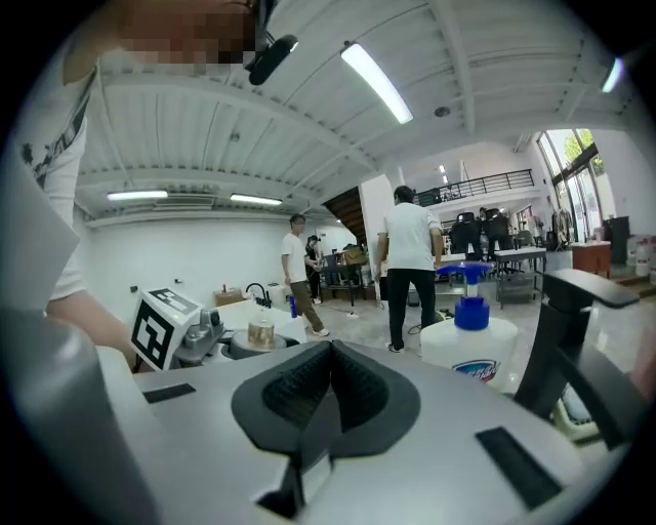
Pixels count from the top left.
### how far the surface at (x=374, y=294) from the surface at (x=325, y=245)
2.97 m

### Between the surface at (x=404, y=260) and the surface at (x=231, y=260), which is nearer the lens?
the surface at (x=404, y=260)

### In this picture, how far from the camera is the surface at (x=352, y=274)?
3.78 m

### What's the camera's distance to the surface at (x=366, y=197)?
3.50 m

### what is distance of the surface at (x=325, y=245) to the camera
5.70 m

### Distance between the surface at (x=352, y=274) and the surface at (x=258, y=252) please
2.86 m

